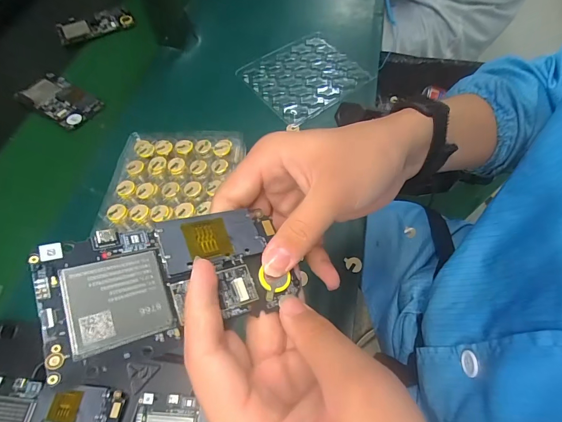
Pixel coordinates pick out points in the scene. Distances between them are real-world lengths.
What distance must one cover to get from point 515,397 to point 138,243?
0.249 meters

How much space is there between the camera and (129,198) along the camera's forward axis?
39.5 centimetres

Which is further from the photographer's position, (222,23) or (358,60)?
(222,23)

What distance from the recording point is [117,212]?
380mm

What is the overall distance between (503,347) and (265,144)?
21.8 centimetres

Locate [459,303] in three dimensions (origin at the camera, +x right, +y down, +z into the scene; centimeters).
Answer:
(16.9, 8.7, 30.2)

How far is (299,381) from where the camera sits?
7.34 inches

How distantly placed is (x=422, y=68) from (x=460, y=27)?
0.541 ft

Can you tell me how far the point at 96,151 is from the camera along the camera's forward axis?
1.621 feet

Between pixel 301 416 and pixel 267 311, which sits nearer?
pixel 301 416

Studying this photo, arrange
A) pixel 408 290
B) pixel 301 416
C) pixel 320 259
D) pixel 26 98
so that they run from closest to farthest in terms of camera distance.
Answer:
1. pixel 301 416
2. pixel 320 259
3. pixel 408 290
4. pixel 26 98

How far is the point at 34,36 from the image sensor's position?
0.572m

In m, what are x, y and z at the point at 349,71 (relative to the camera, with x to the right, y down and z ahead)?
(0.109, -0.218, 0.514)

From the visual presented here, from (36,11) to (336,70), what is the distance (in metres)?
0.501

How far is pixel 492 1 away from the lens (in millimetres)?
745

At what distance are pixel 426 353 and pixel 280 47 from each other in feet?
1.576

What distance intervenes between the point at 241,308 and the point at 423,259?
39.4 cm

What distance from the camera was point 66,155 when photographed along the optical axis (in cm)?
49.8

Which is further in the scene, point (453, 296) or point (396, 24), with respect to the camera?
point (396, 24)

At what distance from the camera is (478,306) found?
28.1 cm

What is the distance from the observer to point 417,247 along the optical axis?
518 millimetres

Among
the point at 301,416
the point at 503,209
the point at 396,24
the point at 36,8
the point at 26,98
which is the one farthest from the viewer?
the point at 396,24

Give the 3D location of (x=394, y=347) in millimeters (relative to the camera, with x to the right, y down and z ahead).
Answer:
(151, 180, 430)
